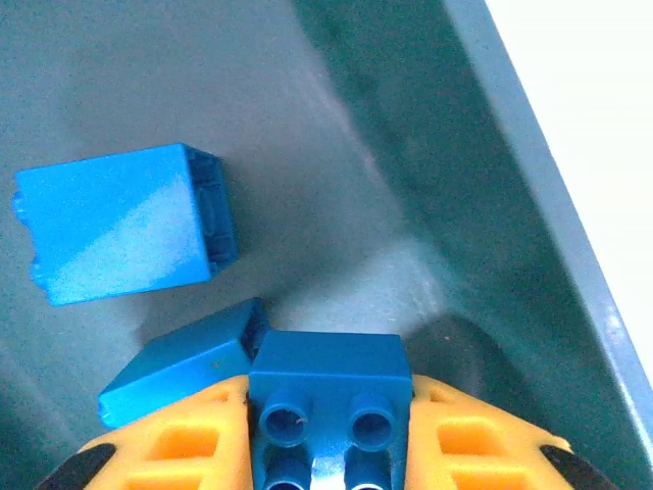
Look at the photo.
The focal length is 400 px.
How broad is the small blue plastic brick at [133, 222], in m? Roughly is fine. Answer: About 0.03 m.
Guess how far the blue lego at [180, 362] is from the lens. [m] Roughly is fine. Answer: About 0.10 m.
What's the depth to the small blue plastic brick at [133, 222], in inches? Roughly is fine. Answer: About 4 in.
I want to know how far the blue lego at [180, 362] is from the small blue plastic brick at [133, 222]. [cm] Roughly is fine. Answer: About 4 cm.
